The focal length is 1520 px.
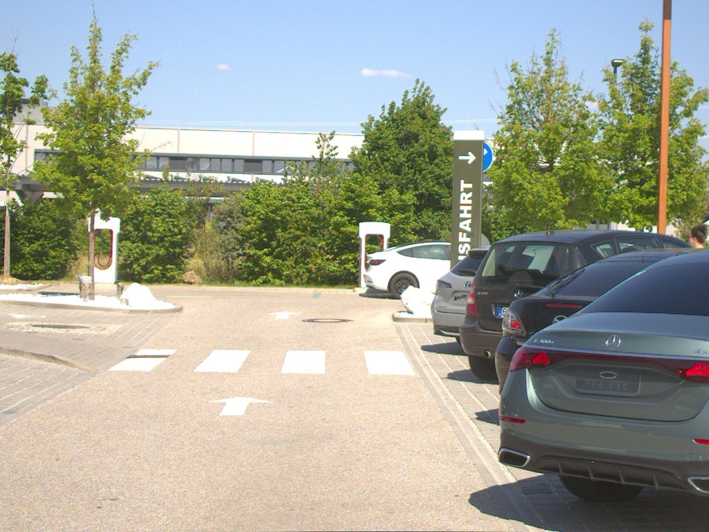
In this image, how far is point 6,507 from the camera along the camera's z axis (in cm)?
851

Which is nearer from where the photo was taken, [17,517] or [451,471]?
[17,517]

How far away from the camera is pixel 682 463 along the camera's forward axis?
7060 mm

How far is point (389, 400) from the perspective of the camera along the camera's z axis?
14135 mm

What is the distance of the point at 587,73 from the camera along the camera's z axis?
1108 inches

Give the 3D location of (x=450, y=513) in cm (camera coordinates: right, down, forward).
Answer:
(53, 136, 841)

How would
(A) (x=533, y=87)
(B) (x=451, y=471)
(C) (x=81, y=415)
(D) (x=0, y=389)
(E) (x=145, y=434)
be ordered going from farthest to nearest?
1. (A) (x=533, y=87)
2. (D) (x=0, y=389)
3. (C) (x=81, y=415)
4. (E) (x=145, y=434)
5. (B) (x=451, y=471)

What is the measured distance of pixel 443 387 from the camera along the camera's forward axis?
50.1ft

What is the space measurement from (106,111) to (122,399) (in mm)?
13562

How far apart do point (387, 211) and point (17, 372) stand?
25.0m

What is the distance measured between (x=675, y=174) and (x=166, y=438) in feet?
55.9

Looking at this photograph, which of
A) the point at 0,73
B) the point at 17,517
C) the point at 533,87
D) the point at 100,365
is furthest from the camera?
the point at 0,73

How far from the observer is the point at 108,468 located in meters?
9.91

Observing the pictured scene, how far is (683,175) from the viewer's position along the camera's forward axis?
27.1m

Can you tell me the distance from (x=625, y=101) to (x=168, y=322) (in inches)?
383

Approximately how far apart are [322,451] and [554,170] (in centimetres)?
1798

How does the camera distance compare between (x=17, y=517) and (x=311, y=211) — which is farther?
(x=311, y=211)

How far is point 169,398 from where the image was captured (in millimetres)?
14290

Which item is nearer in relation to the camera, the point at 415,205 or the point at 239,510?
the point at 239,510

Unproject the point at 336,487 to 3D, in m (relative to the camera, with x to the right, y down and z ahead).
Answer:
(-0.11, 1.35, 9.30)

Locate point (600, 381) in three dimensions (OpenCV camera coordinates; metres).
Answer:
(1.22, 0.57, 7.53)

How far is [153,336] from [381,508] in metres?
13.6

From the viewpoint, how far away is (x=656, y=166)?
1067 inches
